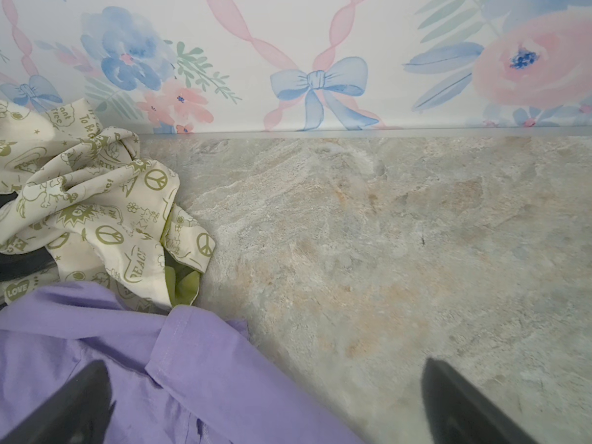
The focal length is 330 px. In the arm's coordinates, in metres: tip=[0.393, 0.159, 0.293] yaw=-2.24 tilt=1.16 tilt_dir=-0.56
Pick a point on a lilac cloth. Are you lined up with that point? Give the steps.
Lilac cloth: at (212, 415)
Where the gripper would land if it went straight down: (334, 442)
Gap right in the picture ≈ -0.110 m
Gap up in the picture ≈ 0.021 m
Picture right, in the arm's axes = (cos(yaw), sin(yaw)) = (cos(-2.24), sin(-2.24)) = (-0.620, -0.784)
Picture up, in the arm's axes = (-sin(yaw), cos(yaw)) = (0.784, -0.620)
Move = gap right × picture right + gap up × picture up = -0.110 × (-0.620, -0.784) + 0.021 × (0.784, -0.620) = (0.085, 0.073) m
Goal = tip + move = (0.393, 0.159) + (0.085, 0.073) = (0.478, 0.232) m
Distance to move = √(0.085² + 0.073²) = 0.112 m
Lined up (within 0.02 m)? 0.112 ≥ 0.02, so no
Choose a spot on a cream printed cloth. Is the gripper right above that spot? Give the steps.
Cream printed cloth: at (94, 209)
Where the gripper would land if it went straight down: (334, 442)
Gap right in the picture ≈ -0.250 m
Gap up in the picture ≈ 0.215 m
Picture right, in the arm's axes = (cos(yaw), sin(yaw)) = (cos(-2.24), sin(-2.24)) = (-0.620, -0.784)
Picture up, in the arm's axes = (-sin(yaw), cos(yaw)) = (0.784, -0.620)
Move = gap right × picture right + gap up × picture up = -0.250 × (-0.620, -0.784) + 0.215 × (0.784, -0.620) = (0.324, 0.063) m
Goal = tip + move = (0.393, 0.159) + (0.324, 0.063) = (0.717, 0.222) m
Distance to move = √(0.324² + 0.063²) = 0.330 m
Lined up (within 0.02 m)? 0.330 ≥ 0.02, so no
